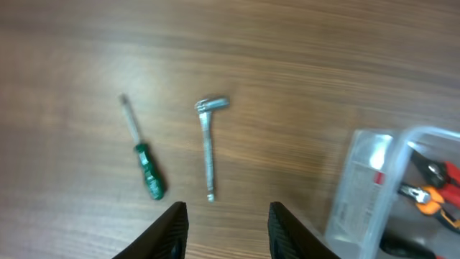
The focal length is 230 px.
Robot, is the wrench seen at (208, 150) under 10 cm from your finger tips?
(A) No
(B) Yes
=> (A) No
